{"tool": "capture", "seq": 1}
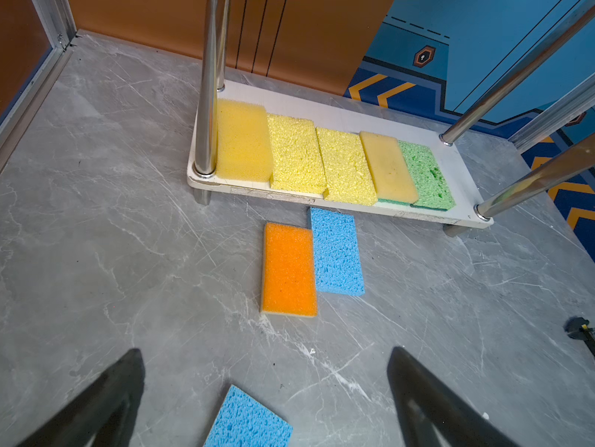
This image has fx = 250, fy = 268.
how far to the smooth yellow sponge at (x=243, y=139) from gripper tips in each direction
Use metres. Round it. Roughly 0.03 metres left, 0.03 metres up and 0.27 metres forward.
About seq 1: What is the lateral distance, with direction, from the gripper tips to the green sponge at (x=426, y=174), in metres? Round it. That's 0.26 metres right.
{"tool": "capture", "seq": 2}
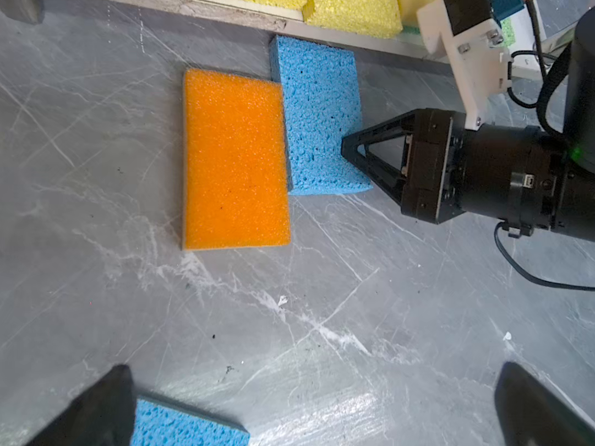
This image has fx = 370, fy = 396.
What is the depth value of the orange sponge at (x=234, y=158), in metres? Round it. Around 0.25 metres.
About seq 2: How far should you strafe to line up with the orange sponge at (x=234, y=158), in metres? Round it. Maybe 0.05 metres left.
